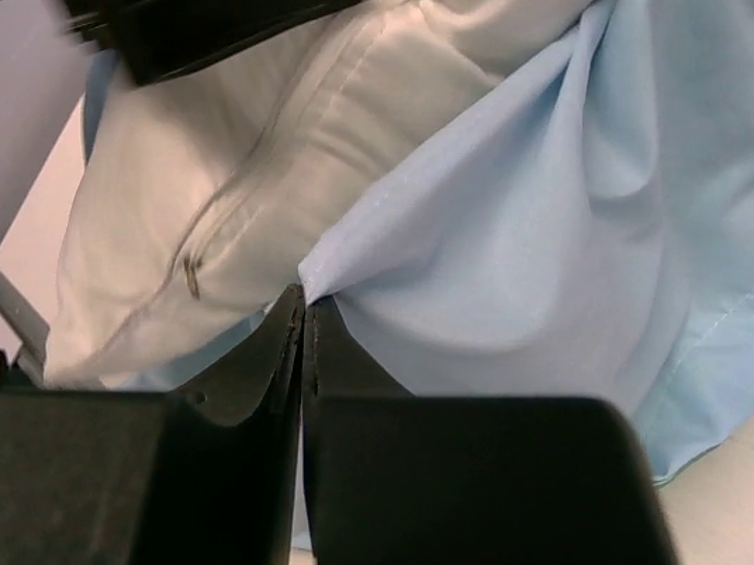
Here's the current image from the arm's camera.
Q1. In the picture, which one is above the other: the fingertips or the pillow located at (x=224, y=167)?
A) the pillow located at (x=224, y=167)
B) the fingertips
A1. A

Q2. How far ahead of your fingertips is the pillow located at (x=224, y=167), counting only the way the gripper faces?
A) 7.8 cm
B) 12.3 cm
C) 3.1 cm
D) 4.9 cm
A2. A

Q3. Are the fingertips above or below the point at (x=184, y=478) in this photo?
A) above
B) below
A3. A

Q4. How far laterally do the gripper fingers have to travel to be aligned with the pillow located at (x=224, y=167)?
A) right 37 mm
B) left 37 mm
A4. B

